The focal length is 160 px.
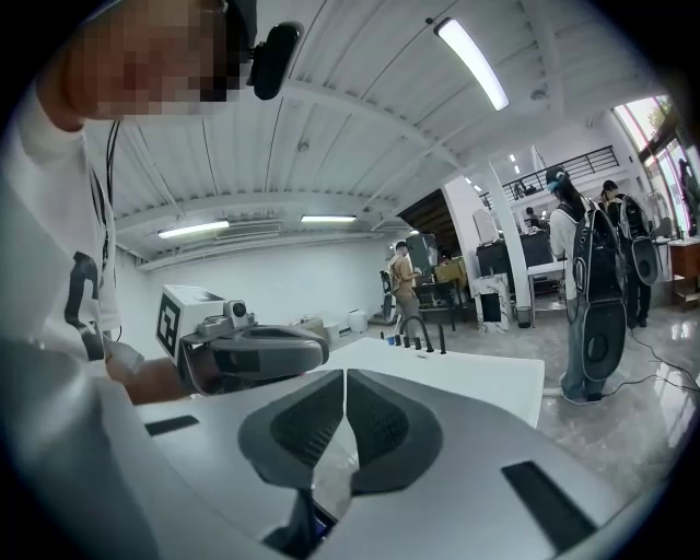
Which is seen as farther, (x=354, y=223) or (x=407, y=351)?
(x=354, y=223)

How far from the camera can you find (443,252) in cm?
399.4

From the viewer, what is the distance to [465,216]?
289.2 centimetres

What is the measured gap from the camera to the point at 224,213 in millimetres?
2245

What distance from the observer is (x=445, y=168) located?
230.4 cm

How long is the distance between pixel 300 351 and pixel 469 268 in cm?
341.9

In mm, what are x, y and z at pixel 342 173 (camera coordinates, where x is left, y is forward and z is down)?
(81, 2268, -1741)

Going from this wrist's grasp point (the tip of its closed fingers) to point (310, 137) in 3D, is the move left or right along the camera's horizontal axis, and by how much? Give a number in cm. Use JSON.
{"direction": "left", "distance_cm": 42.2}

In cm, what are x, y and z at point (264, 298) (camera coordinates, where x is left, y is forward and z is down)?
(183.3, 338.2, 26.7)

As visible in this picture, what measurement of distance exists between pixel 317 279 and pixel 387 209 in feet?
7.733

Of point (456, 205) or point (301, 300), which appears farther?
point (301, 300)

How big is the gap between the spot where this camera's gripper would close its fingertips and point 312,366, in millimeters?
54

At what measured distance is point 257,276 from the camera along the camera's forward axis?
11.076 feet

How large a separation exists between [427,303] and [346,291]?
205.7 cm

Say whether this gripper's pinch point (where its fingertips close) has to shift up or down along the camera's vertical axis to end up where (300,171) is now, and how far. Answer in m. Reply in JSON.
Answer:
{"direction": "up", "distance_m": 1.651}

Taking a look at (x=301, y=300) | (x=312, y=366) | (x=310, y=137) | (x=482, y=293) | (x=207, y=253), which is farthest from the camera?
(x=301, y=300)

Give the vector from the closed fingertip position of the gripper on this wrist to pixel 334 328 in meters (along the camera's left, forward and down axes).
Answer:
(0.292, 3.356, 0.865)

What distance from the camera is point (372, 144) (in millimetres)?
1782

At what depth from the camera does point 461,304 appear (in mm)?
2789

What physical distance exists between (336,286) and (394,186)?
105.67 inches

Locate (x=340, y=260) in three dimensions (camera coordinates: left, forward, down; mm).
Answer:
(201, 4422, -673)

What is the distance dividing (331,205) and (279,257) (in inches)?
69.35

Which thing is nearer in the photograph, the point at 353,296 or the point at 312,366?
the point at 312,366

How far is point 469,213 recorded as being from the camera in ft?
10.014

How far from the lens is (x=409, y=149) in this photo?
1.931 metres

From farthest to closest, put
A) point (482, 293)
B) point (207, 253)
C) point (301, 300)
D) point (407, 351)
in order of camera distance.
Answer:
point (301, 300)
point (207, 253)
point (482, 293)
point (407, 351)

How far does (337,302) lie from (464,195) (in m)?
4.064
